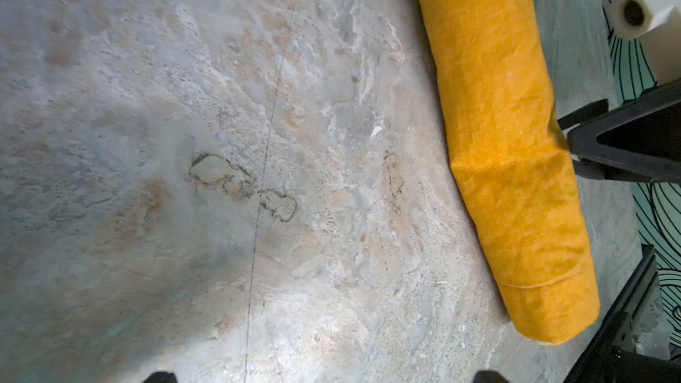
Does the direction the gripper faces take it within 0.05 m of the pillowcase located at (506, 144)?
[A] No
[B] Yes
A
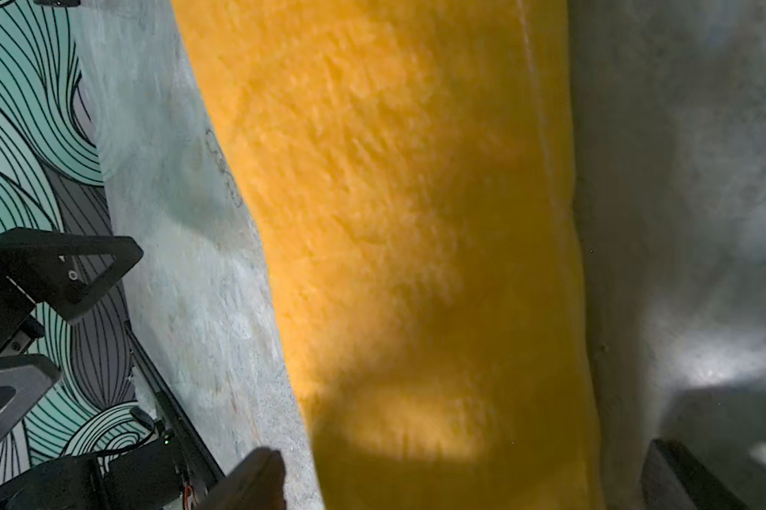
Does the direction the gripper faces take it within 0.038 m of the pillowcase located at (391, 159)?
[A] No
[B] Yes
A
